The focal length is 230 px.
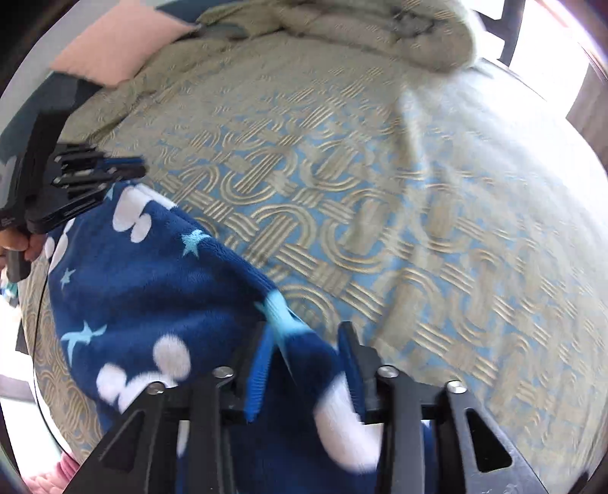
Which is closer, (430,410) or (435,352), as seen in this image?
(430,410)

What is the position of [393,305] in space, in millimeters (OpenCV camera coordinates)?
(66, 29, 169)

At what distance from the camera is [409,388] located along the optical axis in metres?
0.065

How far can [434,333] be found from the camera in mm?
158

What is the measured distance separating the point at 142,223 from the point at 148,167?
0.133 m

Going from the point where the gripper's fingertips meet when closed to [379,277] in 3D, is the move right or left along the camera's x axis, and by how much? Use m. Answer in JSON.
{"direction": "right", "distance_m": 0.055}

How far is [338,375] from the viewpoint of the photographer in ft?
0.376

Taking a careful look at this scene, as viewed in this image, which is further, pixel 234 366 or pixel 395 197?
pixel 395 197

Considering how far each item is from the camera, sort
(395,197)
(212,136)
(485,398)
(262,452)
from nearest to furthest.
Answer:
(262,452) → (485,398) → (395,197) → (212,136)

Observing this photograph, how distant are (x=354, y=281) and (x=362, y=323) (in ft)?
0.109

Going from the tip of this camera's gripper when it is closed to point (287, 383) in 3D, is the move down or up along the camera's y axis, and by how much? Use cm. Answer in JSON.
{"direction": "down", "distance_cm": 3.5}

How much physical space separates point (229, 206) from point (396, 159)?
0.605 feet

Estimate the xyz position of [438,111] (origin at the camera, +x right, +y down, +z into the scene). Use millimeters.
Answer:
(215, -253, 275)

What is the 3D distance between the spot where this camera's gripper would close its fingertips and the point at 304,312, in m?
0.042

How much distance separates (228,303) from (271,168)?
149 mm

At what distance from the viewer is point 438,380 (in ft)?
0.468

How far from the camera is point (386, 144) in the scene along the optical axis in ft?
0.782

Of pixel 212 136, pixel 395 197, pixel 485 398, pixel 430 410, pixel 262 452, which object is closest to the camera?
pixel 430 410

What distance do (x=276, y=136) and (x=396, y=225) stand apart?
6.93 inches

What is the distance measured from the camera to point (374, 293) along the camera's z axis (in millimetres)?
173

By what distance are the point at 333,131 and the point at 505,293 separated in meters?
0.261

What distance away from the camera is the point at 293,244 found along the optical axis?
0.193 metres

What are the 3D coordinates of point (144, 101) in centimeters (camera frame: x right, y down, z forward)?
(-38.5, -39.5, 35.5)

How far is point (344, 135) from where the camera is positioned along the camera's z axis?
0.247 meters

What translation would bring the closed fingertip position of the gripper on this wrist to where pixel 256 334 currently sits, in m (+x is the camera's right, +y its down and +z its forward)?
(-0.023, -0.006, -0.028)

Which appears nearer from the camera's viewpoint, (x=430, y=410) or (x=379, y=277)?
(x=430, y=410)

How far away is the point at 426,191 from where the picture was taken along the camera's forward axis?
0.687 ft
